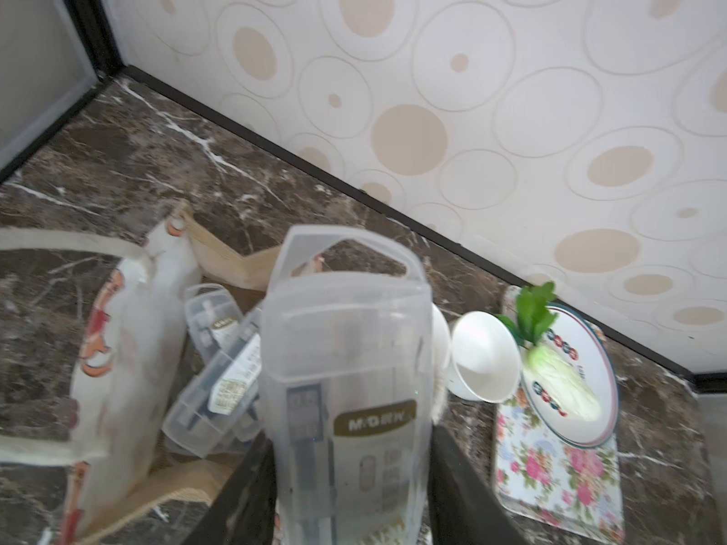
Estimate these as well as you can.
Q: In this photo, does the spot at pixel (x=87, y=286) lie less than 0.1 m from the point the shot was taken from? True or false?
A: false
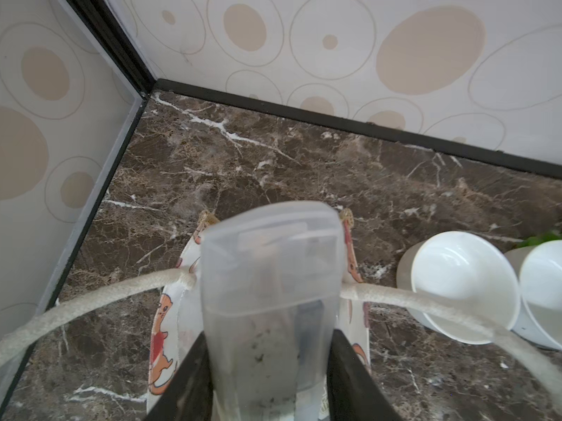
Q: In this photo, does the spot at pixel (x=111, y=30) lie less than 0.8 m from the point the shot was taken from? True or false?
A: true
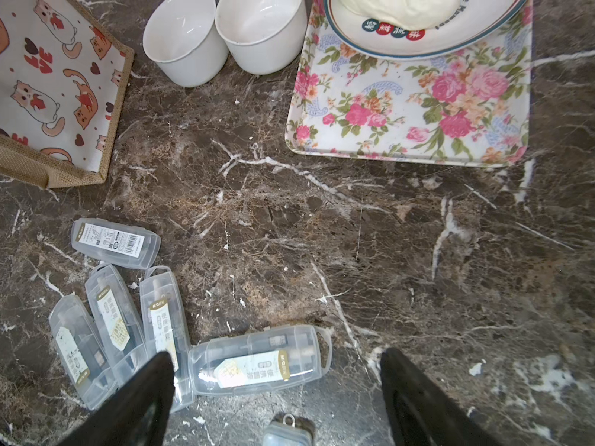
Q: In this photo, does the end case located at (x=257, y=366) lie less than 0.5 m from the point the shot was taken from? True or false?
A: true
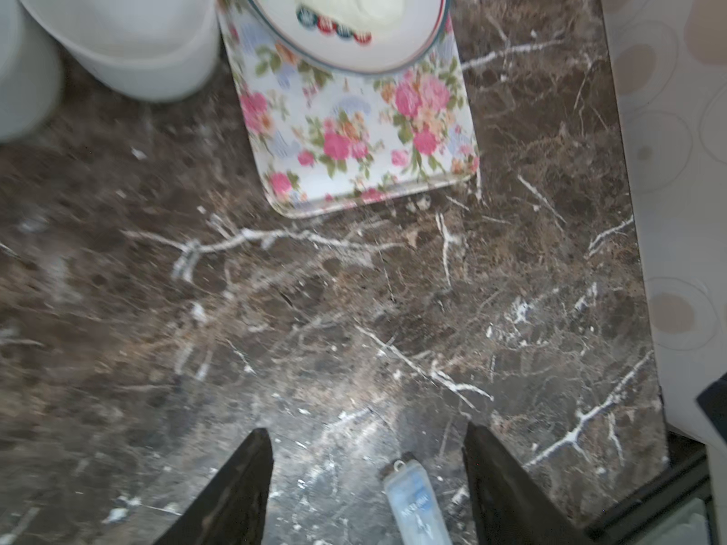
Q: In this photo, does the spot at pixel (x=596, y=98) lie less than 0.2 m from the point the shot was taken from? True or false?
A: false
